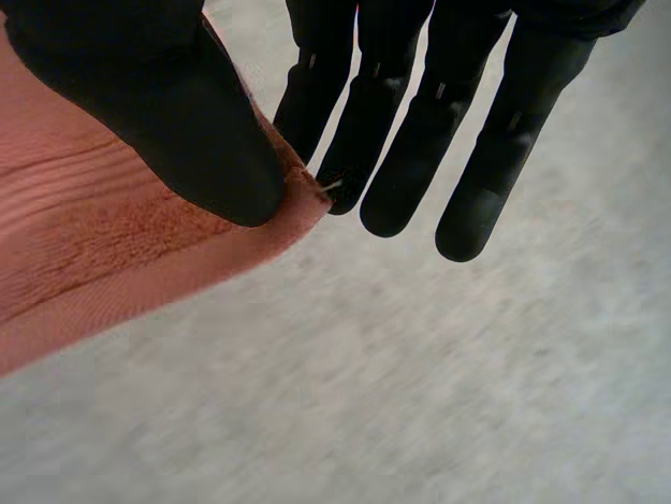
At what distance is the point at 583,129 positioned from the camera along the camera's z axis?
0.81 meters

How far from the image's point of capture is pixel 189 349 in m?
0.50

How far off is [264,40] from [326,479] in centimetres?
60.5

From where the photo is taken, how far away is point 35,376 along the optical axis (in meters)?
0.45

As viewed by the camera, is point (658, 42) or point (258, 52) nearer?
point (258, 52)

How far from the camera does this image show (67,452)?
443 mm

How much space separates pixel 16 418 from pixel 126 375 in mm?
108

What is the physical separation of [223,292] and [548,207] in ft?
1.86

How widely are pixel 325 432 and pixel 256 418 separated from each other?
9.2 cm

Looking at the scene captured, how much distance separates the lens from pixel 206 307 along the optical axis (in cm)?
51.7

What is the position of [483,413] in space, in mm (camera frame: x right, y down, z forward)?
(218, 237, 623)

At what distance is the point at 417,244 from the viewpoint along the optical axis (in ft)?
2.08

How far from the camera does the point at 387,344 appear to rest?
0.59m

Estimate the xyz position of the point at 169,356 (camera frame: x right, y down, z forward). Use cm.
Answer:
(-19.5, 12.2, 49.3)

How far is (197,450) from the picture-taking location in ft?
1.59

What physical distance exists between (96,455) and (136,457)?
0.136 ft

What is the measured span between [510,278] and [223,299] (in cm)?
45.0

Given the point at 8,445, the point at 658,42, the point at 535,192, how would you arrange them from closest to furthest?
the point at 8,445 < the point at 535,192 < the point at 658,42

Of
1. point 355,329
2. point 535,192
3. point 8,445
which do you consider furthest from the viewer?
point 535,192

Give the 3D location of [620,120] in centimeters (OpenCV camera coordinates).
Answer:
(57.2, -26.4, 84.6)

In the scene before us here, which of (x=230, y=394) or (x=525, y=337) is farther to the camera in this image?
(x=525, y=337)

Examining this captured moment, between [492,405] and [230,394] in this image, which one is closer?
[230,394]

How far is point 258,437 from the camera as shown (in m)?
0.51
